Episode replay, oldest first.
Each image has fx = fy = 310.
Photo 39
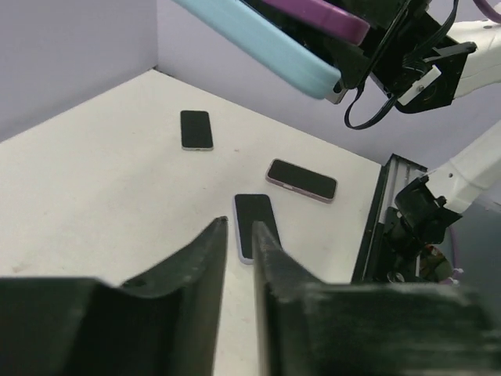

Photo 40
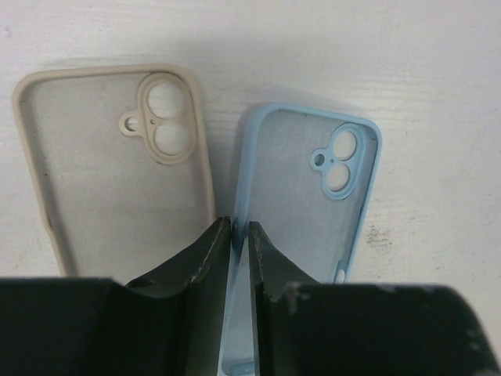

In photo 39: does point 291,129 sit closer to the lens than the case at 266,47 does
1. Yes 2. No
2.
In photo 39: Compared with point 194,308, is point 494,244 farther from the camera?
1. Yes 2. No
1.
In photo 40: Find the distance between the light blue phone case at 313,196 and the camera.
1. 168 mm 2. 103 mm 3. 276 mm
1.
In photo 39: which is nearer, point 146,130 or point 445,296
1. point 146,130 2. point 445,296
2.
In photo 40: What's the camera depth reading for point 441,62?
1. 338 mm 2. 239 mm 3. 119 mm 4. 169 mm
4.
